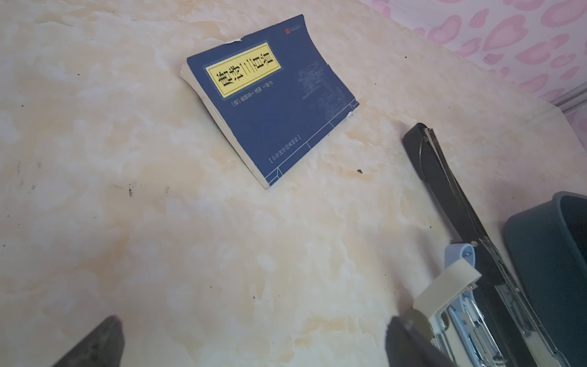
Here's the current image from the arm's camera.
Okay, how far behind the point at column 491, row 265 does the point at column 416, row 42 sit? (Unit: mm) Format: JSON

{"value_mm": 223}

Which of the point at column 417, row 66 or the point at column 566, row 342 is the shorter distance from the camera? Format: JSON

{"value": "point at column 566, row 342"}

From the camera, how far is the point at column 119, row 231? (Unit: mm) Format: JSON

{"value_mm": 178}

